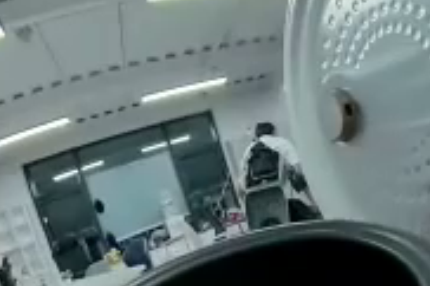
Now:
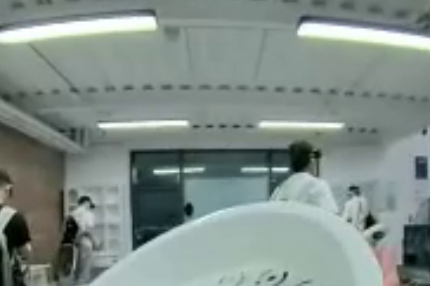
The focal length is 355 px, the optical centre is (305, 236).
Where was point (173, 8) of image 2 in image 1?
[18, 9]
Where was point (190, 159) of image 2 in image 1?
[85, 156]
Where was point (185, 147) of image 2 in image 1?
[77, 145]
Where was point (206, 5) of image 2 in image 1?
out of view
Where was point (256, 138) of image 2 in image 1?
[145, 115]
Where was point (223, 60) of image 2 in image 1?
[85, 46]
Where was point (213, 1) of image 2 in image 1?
out of view
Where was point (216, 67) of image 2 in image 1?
[81, 55]
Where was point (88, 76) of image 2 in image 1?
out of view
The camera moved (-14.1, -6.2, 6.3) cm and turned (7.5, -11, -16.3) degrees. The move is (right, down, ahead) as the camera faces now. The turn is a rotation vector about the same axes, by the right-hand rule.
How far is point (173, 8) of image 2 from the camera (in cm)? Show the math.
In image 1: (18, 9)
Lens distortion: too large to triangulate
Estimated depth ≈ 232.3 cm
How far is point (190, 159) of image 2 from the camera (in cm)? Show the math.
In image 1: (85, 156)
Lens distortion: too large to triangulate
Estimated depth ≈ 471.7 cm
